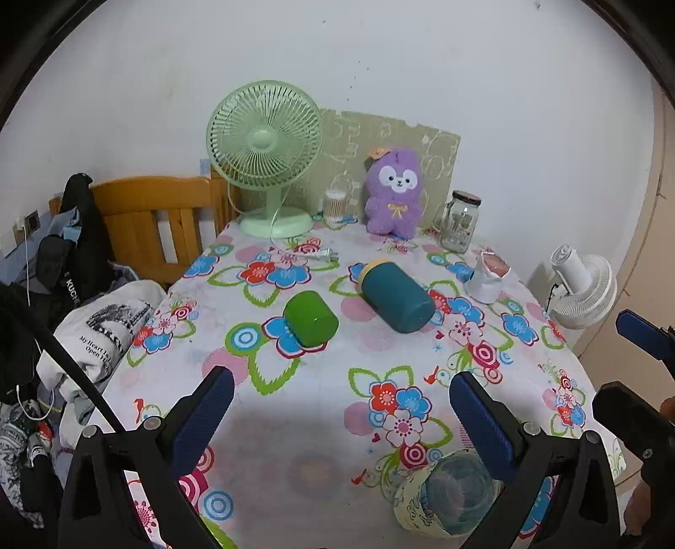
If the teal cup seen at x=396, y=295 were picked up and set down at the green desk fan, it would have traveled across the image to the left.
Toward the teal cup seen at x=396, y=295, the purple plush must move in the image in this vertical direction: down.
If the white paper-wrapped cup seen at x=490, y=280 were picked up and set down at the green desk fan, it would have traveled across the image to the left.
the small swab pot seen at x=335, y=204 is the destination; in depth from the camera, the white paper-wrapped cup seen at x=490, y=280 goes farther
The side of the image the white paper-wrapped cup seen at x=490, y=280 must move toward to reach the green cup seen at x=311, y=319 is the left.
